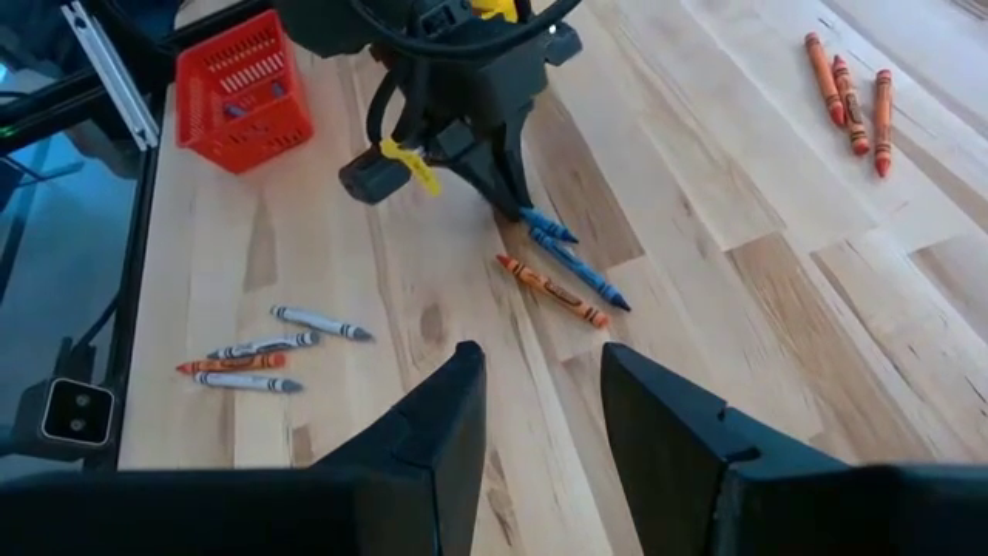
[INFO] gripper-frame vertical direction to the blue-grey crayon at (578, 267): Down.
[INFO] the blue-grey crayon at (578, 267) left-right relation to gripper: Right.
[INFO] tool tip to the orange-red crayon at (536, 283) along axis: 0.220m.
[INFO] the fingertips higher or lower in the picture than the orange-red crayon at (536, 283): Lower.
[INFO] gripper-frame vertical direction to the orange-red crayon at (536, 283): Down.
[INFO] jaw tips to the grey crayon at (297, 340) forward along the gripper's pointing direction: 0.229m.
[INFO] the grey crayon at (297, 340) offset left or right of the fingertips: Left by 0.162m.
